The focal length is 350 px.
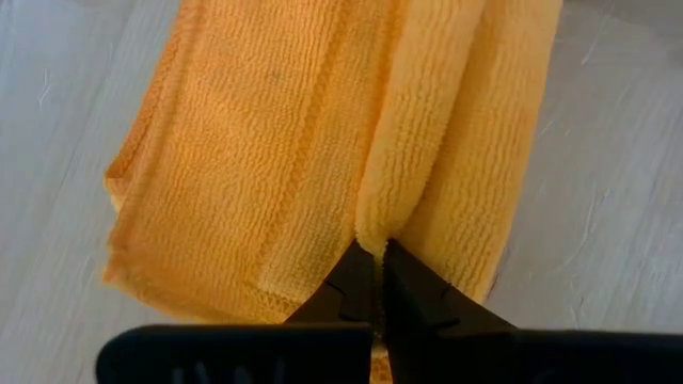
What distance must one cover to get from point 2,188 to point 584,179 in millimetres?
190

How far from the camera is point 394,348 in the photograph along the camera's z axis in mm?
86

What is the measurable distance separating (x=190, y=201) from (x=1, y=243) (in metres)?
0.064

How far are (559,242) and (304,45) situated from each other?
104 millimetres

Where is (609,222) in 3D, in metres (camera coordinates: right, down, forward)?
(0.083, 0.009, 0.108)

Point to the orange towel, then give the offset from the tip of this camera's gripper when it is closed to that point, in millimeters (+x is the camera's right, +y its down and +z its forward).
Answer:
(266, 160), offset (-36, -30, 3)

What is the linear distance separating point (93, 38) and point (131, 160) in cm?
4.2

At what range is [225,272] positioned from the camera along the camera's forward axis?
113 millimetres

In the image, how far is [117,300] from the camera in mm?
113

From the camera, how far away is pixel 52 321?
11.3 cm

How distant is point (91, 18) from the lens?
0.372 feet

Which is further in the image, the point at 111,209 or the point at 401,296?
the point at 111,209

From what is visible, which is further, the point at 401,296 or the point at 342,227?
the point at 342,227

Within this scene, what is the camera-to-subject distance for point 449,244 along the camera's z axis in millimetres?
98

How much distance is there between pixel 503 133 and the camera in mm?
97

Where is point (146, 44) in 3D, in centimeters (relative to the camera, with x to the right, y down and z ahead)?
(-6.6, -5.0, 11.4)

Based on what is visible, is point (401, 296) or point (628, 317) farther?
point (628, 317)

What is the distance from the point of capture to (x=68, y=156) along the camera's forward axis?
11.3cm
